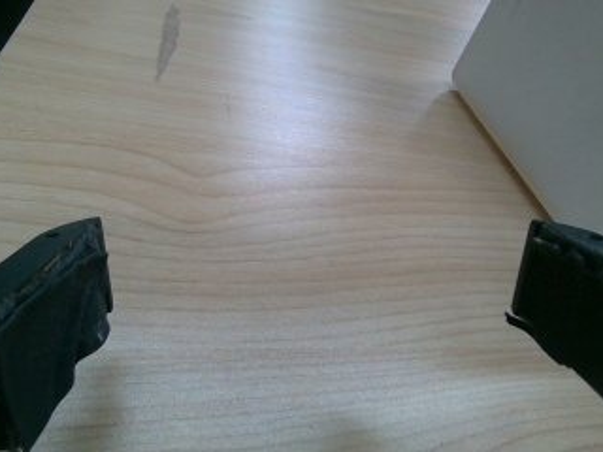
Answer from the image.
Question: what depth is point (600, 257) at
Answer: 8.1 centimeters

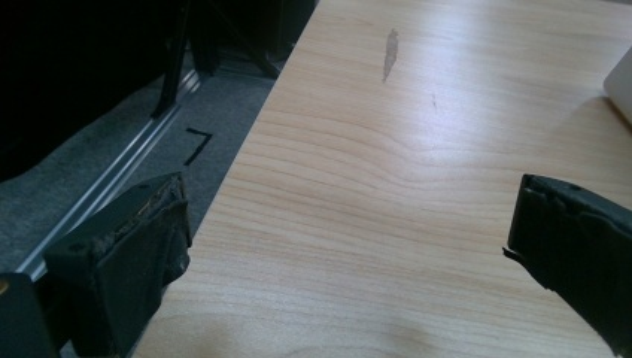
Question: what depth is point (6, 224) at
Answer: 92.6 centimeters

